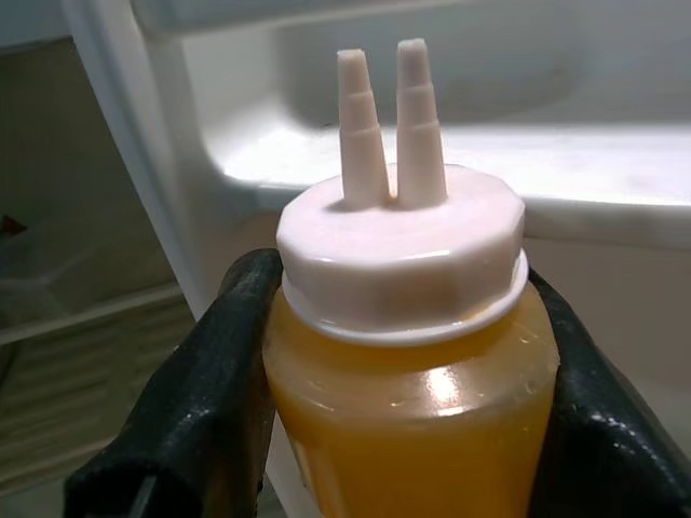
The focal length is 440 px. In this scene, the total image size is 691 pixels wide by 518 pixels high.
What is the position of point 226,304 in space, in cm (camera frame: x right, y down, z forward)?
(-1.8, 0.7, 6.7)

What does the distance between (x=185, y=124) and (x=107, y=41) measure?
22 millimetres

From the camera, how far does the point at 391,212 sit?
61 millimetres

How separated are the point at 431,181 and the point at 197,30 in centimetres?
6.9

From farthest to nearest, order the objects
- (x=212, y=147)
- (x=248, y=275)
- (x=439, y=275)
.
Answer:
(x=212, y=147) → (x=248, y=275) → (x=439, y=275)

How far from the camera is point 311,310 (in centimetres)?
6.1

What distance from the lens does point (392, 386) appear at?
0.055 m

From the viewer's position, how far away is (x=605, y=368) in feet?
0.191

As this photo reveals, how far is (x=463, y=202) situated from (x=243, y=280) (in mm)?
39

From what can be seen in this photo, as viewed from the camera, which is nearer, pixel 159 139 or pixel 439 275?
pixel 439 275

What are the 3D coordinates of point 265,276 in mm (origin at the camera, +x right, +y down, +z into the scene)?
(-13, 3, 77)

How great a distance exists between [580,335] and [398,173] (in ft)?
0.117

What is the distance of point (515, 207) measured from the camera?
2.48 inches

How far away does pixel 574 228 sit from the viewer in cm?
6.8

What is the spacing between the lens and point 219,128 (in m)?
0.113

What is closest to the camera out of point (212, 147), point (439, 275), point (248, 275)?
point (439, 275)

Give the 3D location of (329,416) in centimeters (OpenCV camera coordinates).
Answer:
(-0.1, 2.0, 5.6)

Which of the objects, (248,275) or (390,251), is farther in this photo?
(248,275)

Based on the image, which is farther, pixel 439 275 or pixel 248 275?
pixel 248 275

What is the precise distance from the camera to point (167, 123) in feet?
0.340

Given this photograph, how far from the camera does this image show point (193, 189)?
0.110 m

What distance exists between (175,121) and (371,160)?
0.064 meters

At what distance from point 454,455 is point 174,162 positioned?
0.090 metres
